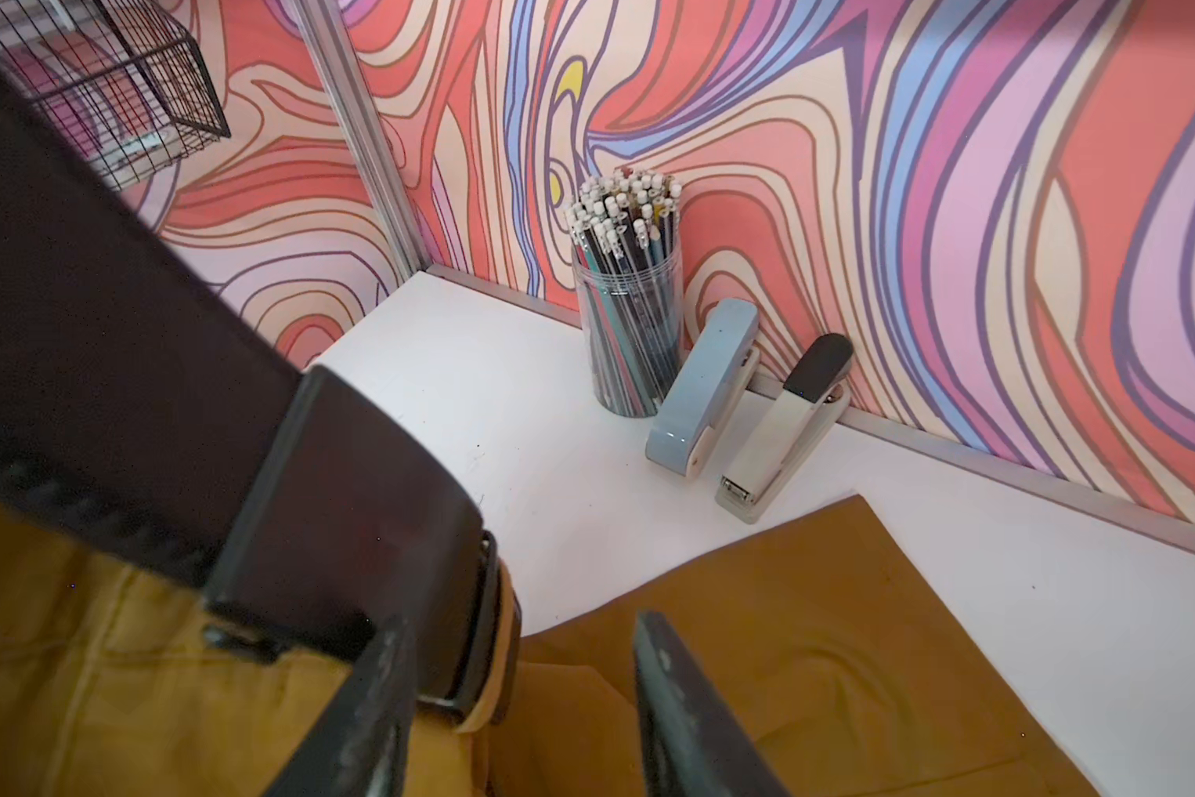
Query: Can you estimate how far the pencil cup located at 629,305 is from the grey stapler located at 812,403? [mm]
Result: Close to 153 millimeters.
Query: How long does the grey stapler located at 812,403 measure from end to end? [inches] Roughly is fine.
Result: Looks like 6 inches.
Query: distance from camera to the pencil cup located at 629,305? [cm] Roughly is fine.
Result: Looks like 40 centimeters.
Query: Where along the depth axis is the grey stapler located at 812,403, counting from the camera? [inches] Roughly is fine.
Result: Depth: 15 inches.
